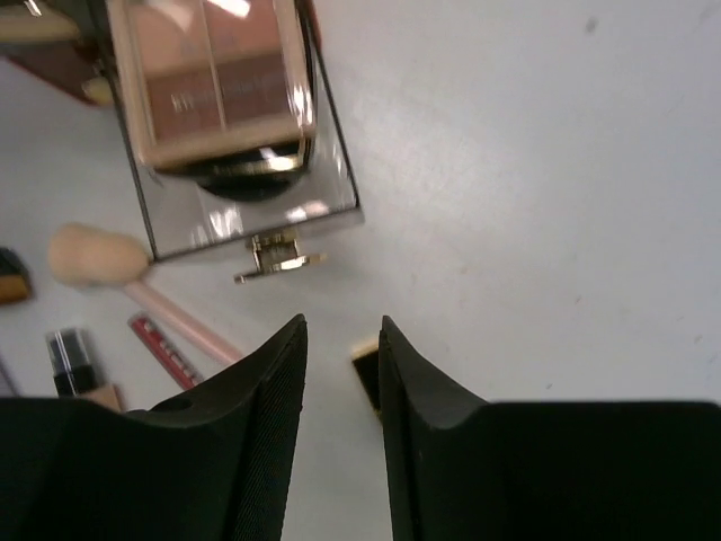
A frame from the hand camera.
Query: I'd like the distance from the camera to the pink-gold palette near (215, 85). Round it. Tell me briefly.
Result: It's about 0.16 meters away.
Query: What's nearer the camera in this picture, point (246, 145) or point (488, 231)? Tell me briefly.
Result: Point (246, 145), by the look of it.
Query: what is distance of the red pencil near (170, 351) to the camera
Round it. Tell me briefly.
Result: The red pencil near (170, 351) sits about 0.29 meters away.
Query: What's the distance from my viewpoint to point (26, 390)? Round it. Tell me briefly.
Result: About 0.30 meters from the camera.
Query: Checking: how far is point (297, 306) from my camera right now? Round it. Tell me briefly.
Result: Roughly 0.30 meters.
Query: Which is more close to camera, point (168, 438) or point (302, 76)? Tell me briefly.
Result: The closer one is point (168, 438).
Query: The pink-gold palette near (215, 85) and the red pencil near (170, 351): distance? Round it. Tell me briefly.
Result: About 0.19 meters, straight-line.
Query: What's the depth to point (507, 187)? Round it. Tell me briefly.
Result: Roughly 0.29 meters from the viewpoint.
